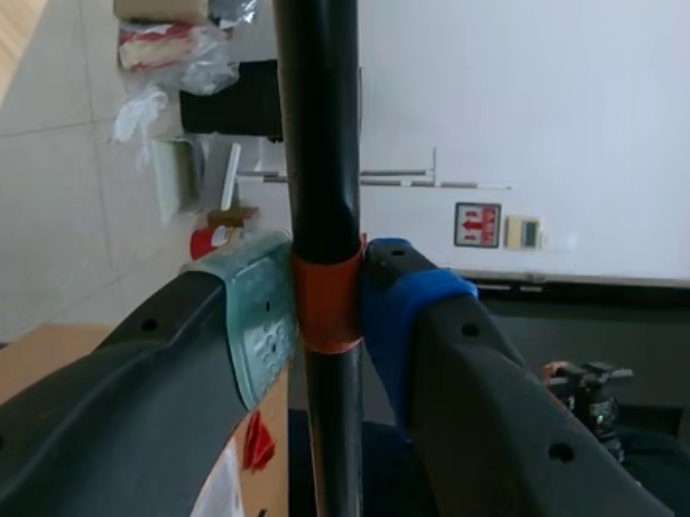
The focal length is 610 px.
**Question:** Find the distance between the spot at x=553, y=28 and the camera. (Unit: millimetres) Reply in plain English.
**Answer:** Relative to the camera, the spot at x=553, y=28 sits at a depth of 2079 mm.

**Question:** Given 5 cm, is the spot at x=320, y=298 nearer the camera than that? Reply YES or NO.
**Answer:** NO

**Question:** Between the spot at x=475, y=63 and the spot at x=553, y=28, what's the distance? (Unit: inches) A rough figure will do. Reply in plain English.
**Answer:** The actual distance between the spot at x=475, y=63 and the spot at x=553, y=28 is close to 12 in.

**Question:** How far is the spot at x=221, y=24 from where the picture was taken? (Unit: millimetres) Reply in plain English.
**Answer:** The spot at x=221, y=24 appears at a camera distance of 1895 mm.

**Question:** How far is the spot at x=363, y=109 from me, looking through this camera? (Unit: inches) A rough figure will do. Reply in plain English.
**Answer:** The spot at x=363, y=109 lies at roughly 91 in from the camera.

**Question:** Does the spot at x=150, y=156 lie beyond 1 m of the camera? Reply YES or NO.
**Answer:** YES

